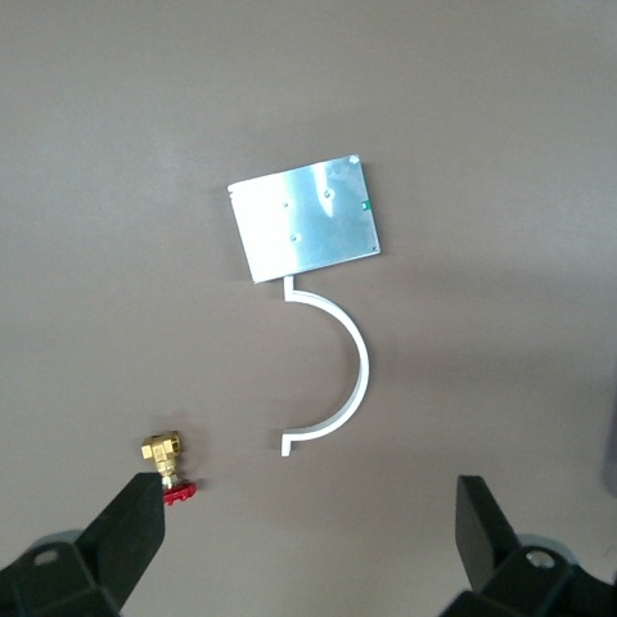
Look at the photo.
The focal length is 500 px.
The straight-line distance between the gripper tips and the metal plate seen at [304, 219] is 36.2 cm.
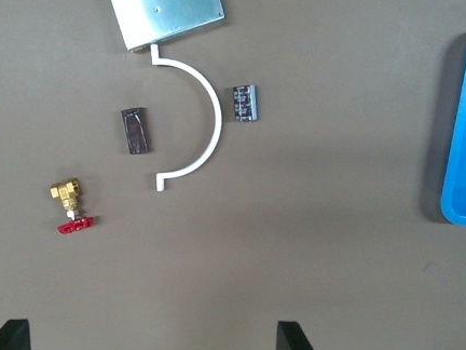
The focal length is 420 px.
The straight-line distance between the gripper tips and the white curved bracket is 44.8 cm.
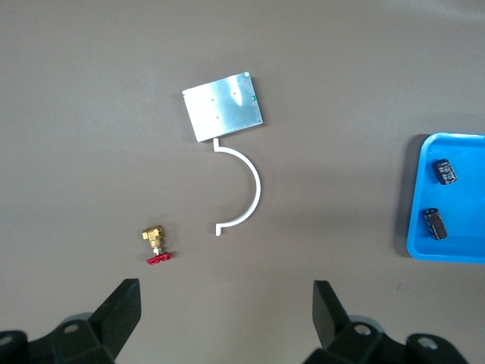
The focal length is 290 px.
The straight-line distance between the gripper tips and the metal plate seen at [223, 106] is 44.1 cm.
